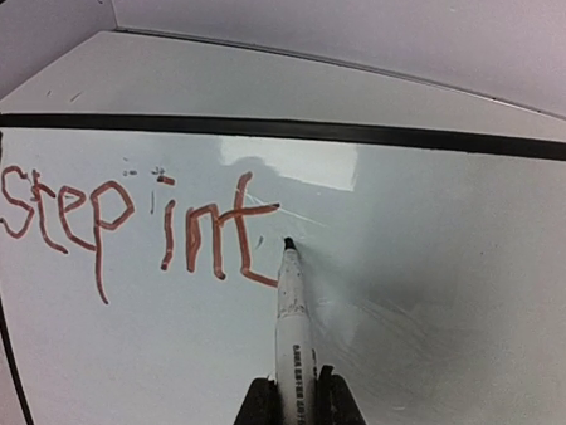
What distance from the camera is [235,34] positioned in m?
0.65

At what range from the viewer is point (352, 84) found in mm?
513

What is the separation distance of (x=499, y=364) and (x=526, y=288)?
0.109ft

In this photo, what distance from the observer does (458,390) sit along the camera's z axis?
0.15 metres

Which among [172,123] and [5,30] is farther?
[5,30]

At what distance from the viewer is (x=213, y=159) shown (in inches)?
5.51

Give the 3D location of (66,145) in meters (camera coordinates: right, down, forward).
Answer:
(-0.081, -0.024, 0.146)

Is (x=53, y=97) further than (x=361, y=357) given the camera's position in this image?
Yes

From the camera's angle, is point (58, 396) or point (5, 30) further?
point (5, 30)

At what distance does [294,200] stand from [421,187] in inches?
1.62

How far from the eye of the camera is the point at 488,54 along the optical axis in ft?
1.54

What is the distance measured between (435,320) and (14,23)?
738mm

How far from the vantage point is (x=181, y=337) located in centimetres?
16.3

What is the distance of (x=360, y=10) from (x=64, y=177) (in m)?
0.48

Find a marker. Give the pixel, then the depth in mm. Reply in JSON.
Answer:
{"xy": [292, 309], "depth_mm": 113}

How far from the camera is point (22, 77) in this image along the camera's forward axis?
62.7 cm

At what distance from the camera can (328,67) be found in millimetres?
545

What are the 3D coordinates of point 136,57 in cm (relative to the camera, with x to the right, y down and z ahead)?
(-23.0, -23.8, 61.7)

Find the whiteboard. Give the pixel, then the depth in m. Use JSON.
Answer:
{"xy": [481, 303], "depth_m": 0.141}
